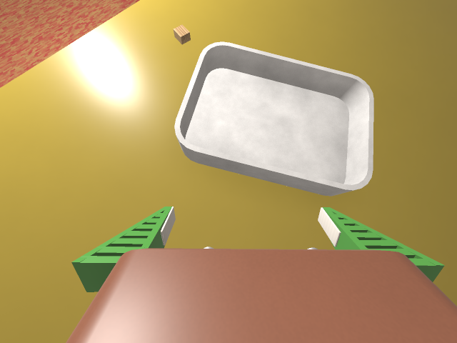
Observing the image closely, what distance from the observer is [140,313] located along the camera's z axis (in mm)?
40

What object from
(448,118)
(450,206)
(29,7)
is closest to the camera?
(450,206)

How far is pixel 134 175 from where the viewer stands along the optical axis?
0.24 m

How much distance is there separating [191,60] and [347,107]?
261 mm

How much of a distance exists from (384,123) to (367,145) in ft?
0.34

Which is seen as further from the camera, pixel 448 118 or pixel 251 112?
pixel 448 118

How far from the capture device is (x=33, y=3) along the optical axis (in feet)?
3.87

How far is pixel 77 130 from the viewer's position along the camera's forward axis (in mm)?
255

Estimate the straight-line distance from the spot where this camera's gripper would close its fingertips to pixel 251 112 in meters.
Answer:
0.20

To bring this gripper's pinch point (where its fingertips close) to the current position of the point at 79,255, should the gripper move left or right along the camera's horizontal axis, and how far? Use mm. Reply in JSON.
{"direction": "left", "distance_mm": 180}

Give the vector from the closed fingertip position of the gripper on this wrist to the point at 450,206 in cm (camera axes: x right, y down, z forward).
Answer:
(30.3, 2.4, 15.1)

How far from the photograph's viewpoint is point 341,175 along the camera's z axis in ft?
0.86

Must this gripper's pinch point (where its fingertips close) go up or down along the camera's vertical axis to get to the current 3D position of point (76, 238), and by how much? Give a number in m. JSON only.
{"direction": "down", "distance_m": 0.052}

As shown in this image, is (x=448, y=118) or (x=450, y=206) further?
(x=448, y=118)

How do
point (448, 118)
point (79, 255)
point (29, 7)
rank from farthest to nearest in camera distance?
1. point (29, 7)
2. point (448, 118)
3. point (79, 255)

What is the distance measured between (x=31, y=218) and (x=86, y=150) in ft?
0.32

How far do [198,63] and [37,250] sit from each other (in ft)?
0.96

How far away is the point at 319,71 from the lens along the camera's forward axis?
26.6 cm

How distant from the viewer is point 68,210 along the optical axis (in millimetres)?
225

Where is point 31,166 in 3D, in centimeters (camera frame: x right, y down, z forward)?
(-24.8, -0.7, 23.7)

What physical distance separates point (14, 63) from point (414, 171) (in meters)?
1.76

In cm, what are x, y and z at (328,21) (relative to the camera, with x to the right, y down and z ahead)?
(18.9, -28.3, 35.3)

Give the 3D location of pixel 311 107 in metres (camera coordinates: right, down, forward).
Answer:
(0.129, -0.099, 0.291)

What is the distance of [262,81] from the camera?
298 millimetres

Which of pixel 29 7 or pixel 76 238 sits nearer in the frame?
pixel 76 238

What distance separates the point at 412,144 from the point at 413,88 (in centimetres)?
11.0

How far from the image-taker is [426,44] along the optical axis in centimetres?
35.5
